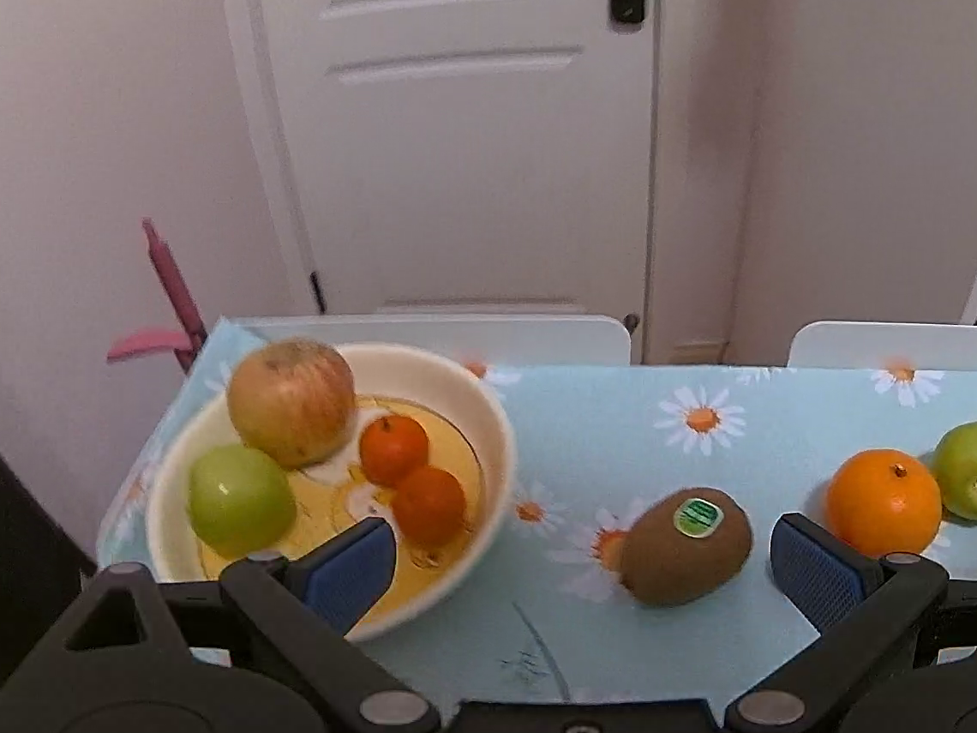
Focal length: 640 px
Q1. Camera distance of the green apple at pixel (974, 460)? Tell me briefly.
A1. The camera is 29.1 centimetres from the green apple at pixel (974, 460).

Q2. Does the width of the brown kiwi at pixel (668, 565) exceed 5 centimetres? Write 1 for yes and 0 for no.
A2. 1

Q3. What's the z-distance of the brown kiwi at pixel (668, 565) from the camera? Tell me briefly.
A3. The brown kiwi at pixel (668, 565) sits about 26.7 centimetres away.

